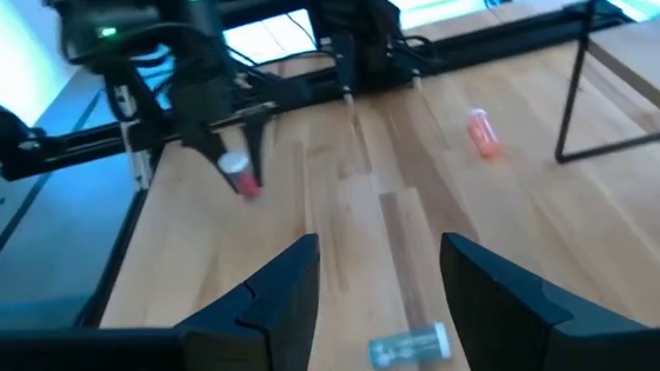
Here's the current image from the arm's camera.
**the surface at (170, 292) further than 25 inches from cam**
nope

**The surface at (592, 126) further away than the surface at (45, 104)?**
nope

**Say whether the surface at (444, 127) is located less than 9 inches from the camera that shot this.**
nope

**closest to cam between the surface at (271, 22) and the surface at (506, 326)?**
the surface at (506, 326)

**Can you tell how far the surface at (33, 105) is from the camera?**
114.7 inches

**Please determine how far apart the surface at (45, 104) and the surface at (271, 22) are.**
117.5 inches

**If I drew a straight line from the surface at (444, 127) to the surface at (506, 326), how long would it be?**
17.8 inches

